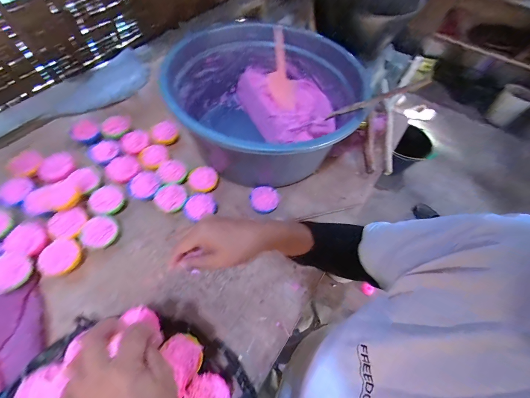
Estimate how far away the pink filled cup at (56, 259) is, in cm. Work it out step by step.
Edges: (37, 257), (82, 257)
Physical span ≈ 7.7 cm
Span in pixels = 82 - 37 = 45 px
Focal length ≈ 250 px
Depth = focal length × physical span / span in pixels = 250 × 7.7 / 45 = 42.8 cm
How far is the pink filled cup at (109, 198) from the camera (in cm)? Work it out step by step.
Edges: (87, 201), (126, 201)
Physical span ≈ 7.7 cm
Span in pixels = 126 - 87 = 39 px
Depth = focal length × physical span / span in pixels = 250 × 7.7 / 39 = 49.4 cm
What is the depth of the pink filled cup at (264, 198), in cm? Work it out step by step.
Edges: (249, 198), (280, 198)
Physical span ≈ 6.6 cm
Span in pixels = 280 - 249 = 31 px
Depth = focal length × physical span / span in pixels = 250 × 6.6 / 31 = 53.2 cm
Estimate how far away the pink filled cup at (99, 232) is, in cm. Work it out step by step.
Edges: (79, 233), (119, 233)
Physical span ≈ 7.4 cm
Span in pixels = 119 - 79 = 40 px
Depth = focal length × physical span / span in pixels = 250 × 7.4 / 40 = 46.2 cm
